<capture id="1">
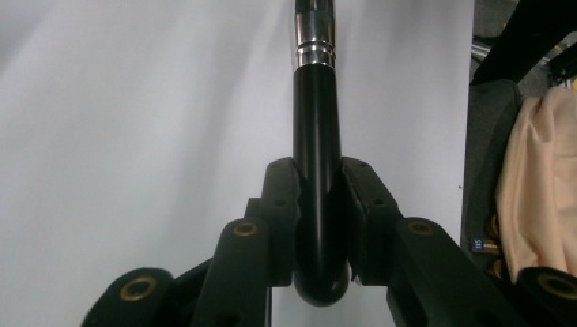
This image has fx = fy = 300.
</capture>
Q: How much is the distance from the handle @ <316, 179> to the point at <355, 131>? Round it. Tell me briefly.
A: Close to 0.11 meters.
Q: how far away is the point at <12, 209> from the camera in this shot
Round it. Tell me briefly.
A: Approximately 0.15 meters.
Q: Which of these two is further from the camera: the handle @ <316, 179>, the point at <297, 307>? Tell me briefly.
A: The point at <297, 307>, by depth.
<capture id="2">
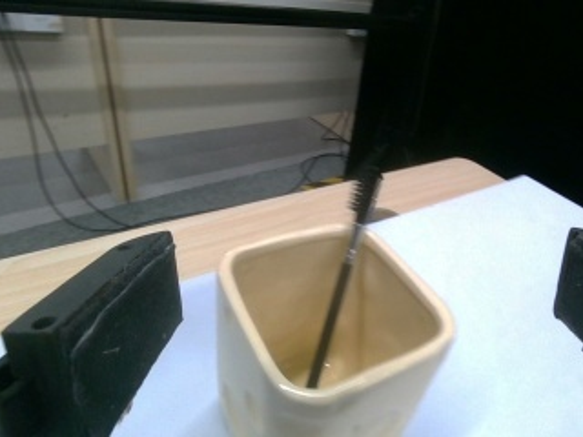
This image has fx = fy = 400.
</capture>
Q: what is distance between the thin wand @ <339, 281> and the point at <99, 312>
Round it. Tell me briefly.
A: About 0.14 meters.
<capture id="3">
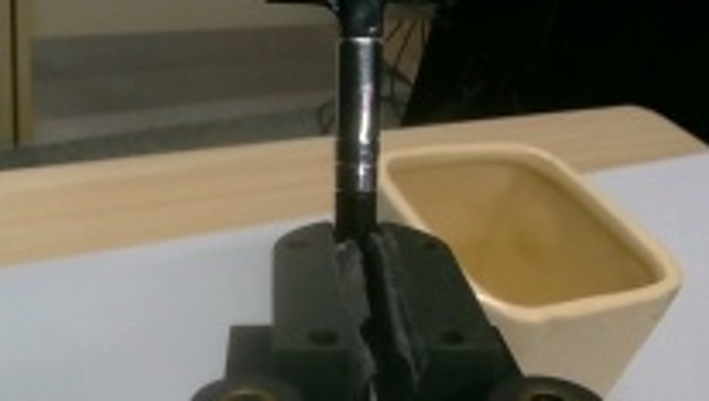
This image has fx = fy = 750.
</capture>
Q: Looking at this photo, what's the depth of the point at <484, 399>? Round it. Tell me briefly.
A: 0.07 meters from the camera.
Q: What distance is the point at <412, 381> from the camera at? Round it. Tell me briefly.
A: That's 0.08 meters.
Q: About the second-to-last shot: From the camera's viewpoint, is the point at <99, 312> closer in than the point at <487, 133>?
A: Yes.
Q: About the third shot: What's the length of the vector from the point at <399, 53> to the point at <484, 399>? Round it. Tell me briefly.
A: 2.13 meters or so.
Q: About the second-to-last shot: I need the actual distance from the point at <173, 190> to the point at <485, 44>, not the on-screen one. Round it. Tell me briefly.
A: I get 1.21 meters.
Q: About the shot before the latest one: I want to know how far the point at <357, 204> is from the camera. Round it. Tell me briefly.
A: Estimated at 0.19 meters.
